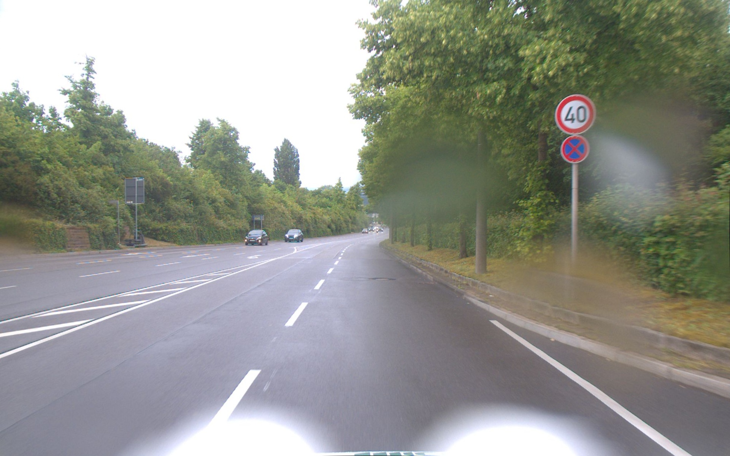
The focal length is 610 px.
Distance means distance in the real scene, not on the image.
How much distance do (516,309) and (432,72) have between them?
14.9 feet

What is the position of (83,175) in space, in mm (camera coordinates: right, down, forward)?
(-16848, -2711, 35927)

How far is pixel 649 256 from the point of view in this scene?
9752 millimetres

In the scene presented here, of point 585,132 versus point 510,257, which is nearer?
point 585,132

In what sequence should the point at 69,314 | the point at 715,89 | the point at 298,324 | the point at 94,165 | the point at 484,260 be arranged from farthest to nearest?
the point at 94,165, the point at 484,260, the point at 715,89, the point at 69,314, the point at 298,324

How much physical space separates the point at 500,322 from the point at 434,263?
1315cm

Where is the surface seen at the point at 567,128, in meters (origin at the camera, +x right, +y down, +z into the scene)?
(3.11, -1.45, 9.74)

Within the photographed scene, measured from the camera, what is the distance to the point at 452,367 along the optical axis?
6.81m

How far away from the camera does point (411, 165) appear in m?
26.2

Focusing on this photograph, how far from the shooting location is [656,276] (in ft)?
31.2

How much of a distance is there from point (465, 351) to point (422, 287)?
28.2ft

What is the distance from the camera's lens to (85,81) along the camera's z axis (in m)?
42.4

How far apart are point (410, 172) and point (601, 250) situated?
773 inches

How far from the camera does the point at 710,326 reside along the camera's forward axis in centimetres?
690

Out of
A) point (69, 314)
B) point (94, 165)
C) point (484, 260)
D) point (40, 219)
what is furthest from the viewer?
point (94, 165)

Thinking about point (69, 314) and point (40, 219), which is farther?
point (40, 219)

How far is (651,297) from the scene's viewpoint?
8.93 meters

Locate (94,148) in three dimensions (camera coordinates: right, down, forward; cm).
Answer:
(-1877, -495, 4171)

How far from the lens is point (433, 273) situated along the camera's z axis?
20020 millimetres

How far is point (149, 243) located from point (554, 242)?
1379 inches

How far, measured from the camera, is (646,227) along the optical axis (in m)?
9.46

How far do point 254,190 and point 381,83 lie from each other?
67.7m

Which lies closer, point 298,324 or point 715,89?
point 298,324
